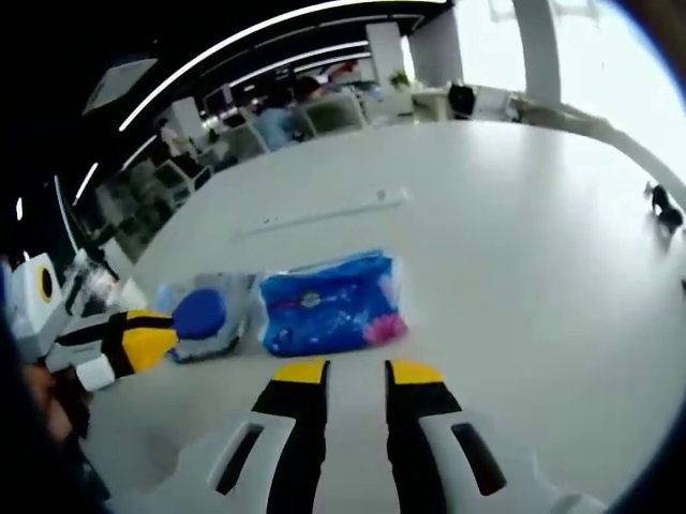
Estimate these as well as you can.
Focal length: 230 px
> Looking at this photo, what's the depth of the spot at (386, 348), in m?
0.180 m.
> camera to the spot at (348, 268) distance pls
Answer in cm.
21.3 cm.
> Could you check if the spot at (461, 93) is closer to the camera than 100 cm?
No.
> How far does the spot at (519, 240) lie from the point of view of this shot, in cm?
22.9 cm.
